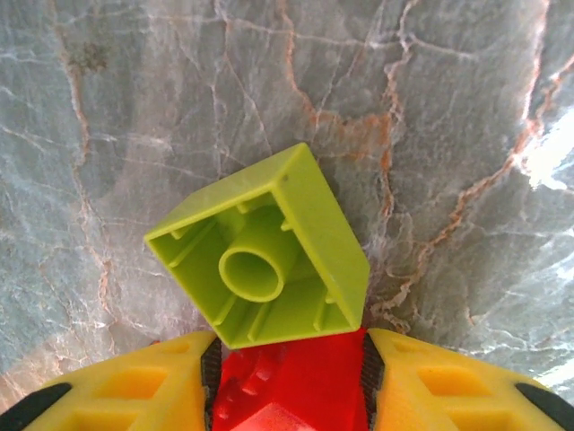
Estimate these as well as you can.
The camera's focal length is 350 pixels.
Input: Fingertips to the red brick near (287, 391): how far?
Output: Around 1.4 centimeters, I'd say.
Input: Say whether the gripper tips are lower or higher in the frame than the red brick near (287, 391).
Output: In the frame, the gripper tips appear higher than the red brick near (287, 391).
